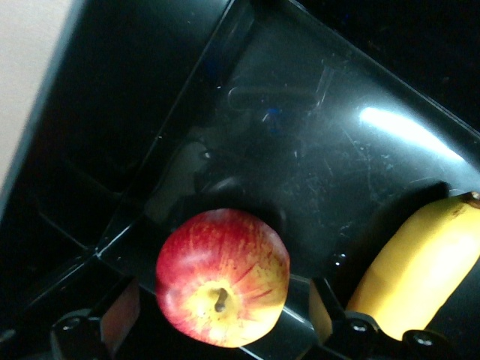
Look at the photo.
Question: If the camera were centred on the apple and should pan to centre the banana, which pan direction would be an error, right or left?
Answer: left

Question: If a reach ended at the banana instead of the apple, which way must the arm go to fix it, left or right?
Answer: left

